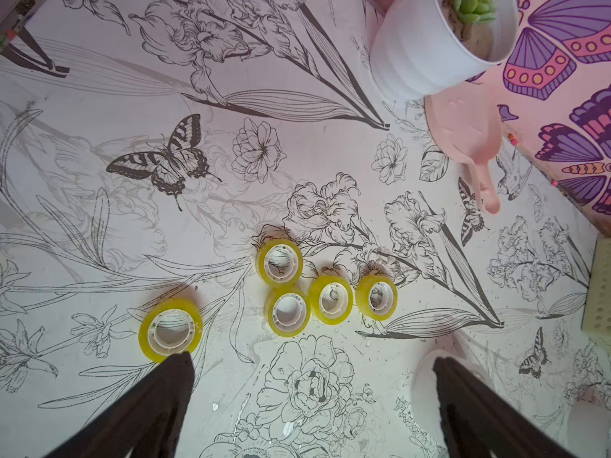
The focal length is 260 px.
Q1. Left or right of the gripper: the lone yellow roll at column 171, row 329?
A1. left

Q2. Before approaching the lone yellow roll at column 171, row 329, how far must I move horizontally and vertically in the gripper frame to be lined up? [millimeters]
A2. 126 millimeters left; 93 millimeters down

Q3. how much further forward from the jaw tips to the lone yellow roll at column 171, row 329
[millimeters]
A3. 103 millimeters

